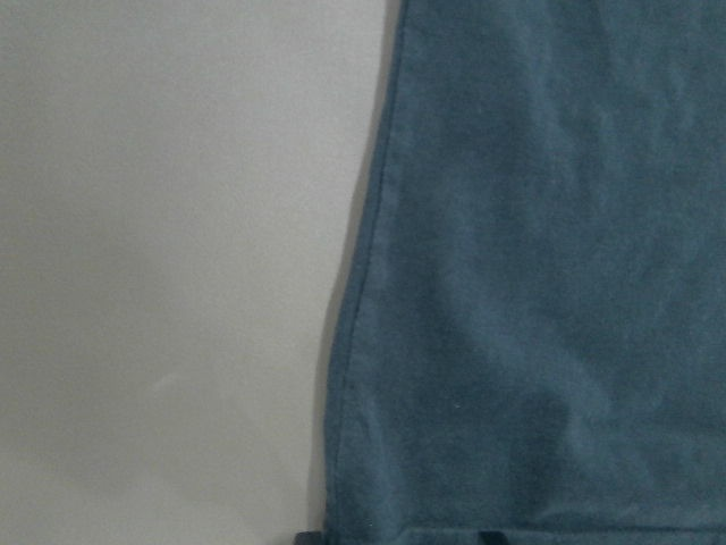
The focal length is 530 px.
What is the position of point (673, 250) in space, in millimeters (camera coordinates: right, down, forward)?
(100, -8, 171)

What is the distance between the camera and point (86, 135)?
13.6cm

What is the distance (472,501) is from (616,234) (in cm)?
9.4

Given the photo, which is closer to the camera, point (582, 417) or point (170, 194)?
point (170, 194)

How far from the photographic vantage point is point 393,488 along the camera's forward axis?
15.4cm

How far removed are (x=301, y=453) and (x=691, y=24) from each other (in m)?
0.18

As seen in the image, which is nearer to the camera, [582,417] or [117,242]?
[117,242]

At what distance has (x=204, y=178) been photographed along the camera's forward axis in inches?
5.62

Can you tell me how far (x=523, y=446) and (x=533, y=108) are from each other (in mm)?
102

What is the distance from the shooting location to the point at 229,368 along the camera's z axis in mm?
146

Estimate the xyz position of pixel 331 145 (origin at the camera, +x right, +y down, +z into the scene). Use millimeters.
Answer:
(-9, -37, 149)

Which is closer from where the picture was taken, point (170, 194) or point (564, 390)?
point (170, 194)

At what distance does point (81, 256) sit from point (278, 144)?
0.06 meters

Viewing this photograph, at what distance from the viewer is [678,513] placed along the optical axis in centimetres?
17.4

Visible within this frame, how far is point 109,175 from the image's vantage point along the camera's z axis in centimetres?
13.8

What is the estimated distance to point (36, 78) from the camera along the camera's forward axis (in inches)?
5.26

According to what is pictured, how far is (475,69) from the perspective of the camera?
0.15 meters

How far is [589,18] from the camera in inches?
6.36

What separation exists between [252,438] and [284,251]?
5.3cm

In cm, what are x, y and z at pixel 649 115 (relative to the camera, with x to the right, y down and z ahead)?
(9.1, -5.1, 16.7)

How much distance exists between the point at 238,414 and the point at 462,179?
0.09 metres
